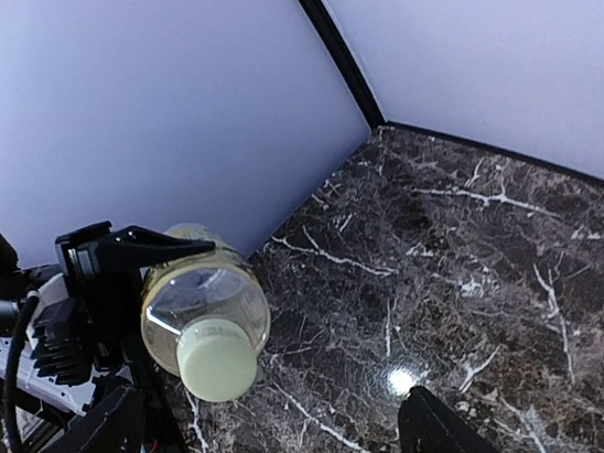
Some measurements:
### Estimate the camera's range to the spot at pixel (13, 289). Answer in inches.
8.6 inches

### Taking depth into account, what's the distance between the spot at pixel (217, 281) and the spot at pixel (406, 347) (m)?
0.364 meters

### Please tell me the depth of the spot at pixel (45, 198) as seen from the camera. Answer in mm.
532 millimeters

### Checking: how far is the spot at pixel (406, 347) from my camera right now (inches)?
18.3 inches

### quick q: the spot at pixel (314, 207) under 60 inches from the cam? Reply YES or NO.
YES

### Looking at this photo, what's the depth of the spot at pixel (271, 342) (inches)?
22.8 inches

